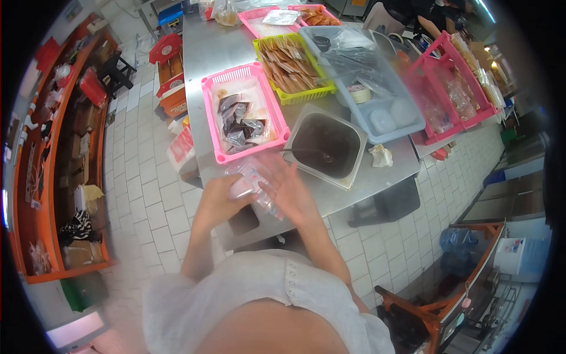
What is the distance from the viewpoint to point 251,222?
46.4cm

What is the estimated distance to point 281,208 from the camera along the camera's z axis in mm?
348

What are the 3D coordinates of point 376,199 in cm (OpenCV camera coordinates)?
(53.5, 9.0, 90.4)

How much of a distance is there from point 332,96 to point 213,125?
38.6 centimetres

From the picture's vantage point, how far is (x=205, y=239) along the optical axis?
26.5cm

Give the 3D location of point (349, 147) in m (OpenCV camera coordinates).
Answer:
(0.183, -0.093, 0.448)

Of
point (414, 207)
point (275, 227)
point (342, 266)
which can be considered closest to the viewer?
point (342, 266)

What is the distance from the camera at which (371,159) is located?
507mm

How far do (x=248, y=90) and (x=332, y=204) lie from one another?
42.9 centimetres

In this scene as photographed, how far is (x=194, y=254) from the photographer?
26.8 cm

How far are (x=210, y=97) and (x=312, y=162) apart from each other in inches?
14.19

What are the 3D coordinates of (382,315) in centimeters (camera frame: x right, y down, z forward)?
(88.5, 114.4, 106.9)

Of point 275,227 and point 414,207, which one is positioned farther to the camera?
point 414,207

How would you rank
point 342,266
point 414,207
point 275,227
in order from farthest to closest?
point 414,207 > point 275,227 > point 342,266

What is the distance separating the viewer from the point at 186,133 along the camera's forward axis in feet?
2.224

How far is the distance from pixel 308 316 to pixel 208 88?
23.51 inches

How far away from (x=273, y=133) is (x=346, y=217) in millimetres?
1000

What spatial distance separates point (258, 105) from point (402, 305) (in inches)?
53.92

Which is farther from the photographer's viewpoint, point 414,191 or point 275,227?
point 414,191

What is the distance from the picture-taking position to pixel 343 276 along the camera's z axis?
350mm

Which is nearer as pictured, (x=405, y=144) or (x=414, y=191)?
(x=405, y=144)

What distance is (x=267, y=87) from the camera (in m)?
0.488

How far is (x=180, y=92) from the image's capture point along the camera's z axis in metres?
0.666
